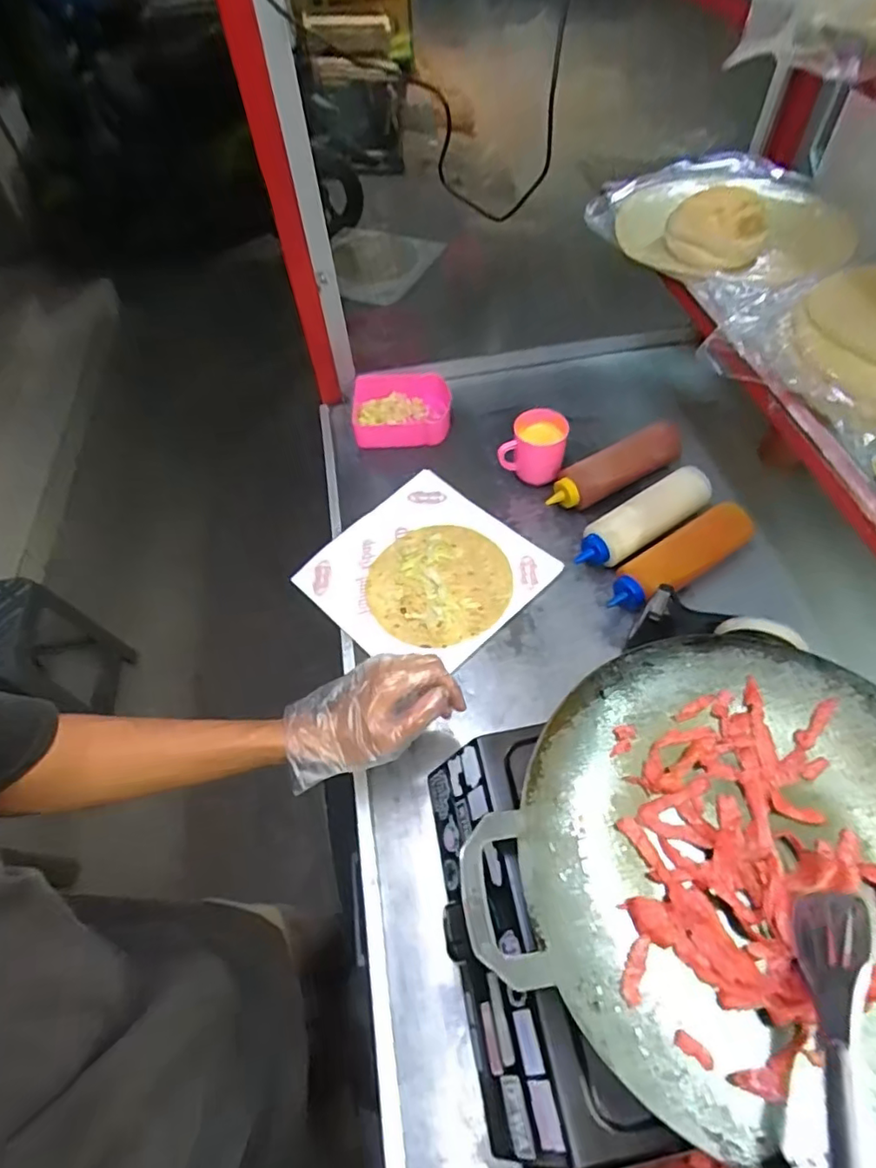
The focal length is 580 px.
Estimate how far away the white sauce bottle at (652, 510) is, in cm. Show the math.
Edge pixels: (575, 563), (707, 478)
True size ~ 19.9 cm
Apparent size = sqrt((707 - 575)**2 + (563 - 478)**2) = 157 px
Depth = focal length * true size / apparent size = 580 * 19.9 / 157 = 73.5 cm
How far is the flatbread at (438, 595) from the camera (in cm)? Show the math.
Edge pixels: (364, 588), (513, 588)
True size ~ 18.8 cm
Apparent size = 513 - 364 = 149 px
Depth = focal length * true size / apparent size = 580 * 18.8 / 149 = 73.2 cm
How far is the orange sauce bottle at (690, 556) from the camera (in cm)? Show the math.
Edge pixels: (609, 605), (747, 513)
True size ~ 20.1 cm
Apparent size = sqrt((747 - 609)**2 + (605 - 513)**2) = 166 px
Depth = focal length * true size / apparent size = 580 * 20.1 / 166 = 70.2 cm
